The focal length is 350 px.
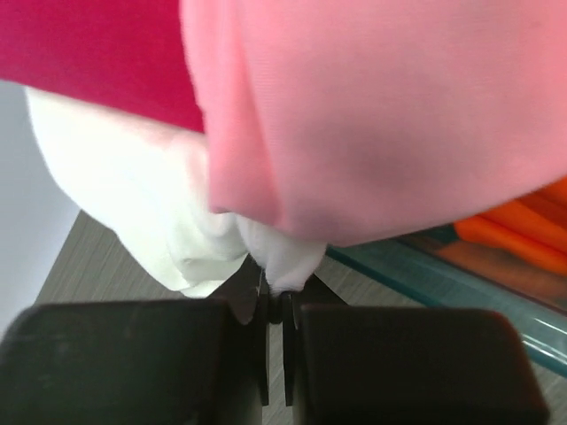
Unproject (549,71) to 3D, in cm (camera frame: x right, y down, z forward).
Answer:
(5.0, -2.7, 6.5)

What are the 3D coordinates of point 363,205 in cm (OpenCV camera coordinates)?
(1.8, -0.1, 7.8)

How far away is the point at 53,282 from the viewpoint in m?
0.329

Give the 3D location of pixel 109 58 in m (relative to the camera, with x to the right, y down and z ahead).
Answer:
(-0.060, -0.052, 0.117)

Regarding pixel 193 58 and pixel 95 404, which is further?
pixel 193 58

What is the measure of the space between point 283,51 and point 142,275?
24.6cm

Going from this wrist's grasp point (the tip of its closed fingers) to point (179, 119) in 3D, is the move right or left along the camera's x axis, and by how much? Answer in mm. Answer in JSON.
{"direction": "left", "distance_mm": 33}

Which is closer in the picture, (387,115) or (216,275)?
(387,115)

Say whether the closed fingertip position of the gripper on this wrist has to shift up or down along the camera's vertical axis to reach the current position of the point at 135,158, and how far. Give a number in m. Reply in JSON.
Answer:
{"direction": "up", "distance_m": 0.038}

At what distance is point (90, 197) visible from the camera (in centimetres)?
15.3

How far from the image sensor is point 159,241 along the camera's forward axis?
14.3cm

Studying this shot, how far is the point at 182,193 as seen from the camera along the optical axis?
0.116 metres

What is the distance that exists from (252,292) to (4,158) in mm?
263

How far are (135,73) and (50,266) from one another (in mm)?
297

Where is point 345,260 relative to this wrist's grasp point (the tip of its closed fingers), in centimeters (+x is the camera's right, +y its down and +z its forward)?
(3.6, 0.9, 4.1)

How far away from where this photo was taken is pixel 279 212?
0.265 feet

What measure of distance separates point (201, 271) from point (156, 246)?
0.076 ft

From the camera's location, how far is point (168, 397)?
0.033 meters

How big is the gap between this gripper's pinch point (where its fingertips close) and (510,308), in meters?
0.105

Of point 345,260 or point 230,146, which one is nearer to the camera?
point 230,146

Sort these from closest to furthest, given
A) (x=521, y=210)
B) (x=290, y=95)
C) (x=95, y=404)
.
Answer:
(x=95, y=404), (x=290, y=95), (x=521, y=210)

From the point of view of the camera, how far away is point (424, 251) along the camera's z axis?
0.171 m

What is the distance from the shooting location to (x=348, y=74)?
6.6 cm

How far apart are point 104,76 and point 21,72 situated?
4.7cm

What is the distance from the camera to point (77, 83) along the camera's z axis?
12.9 cm

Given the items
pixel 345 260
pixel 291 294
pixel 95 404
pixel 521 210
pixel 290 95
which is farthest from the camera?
pixel 345 260
